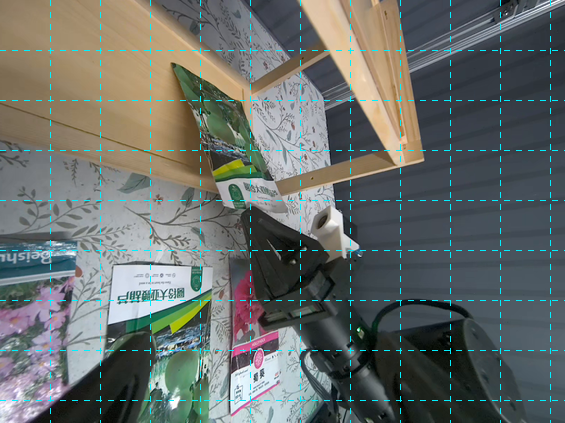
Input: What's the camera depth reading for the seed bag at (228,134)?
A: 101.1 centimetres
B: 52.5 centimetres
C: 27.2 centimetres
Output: C
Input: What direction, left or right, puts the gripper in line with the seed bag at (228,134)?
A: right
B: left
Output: B
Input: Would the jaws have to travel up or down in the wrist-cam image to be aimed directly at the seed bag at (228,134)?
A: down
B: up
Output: B
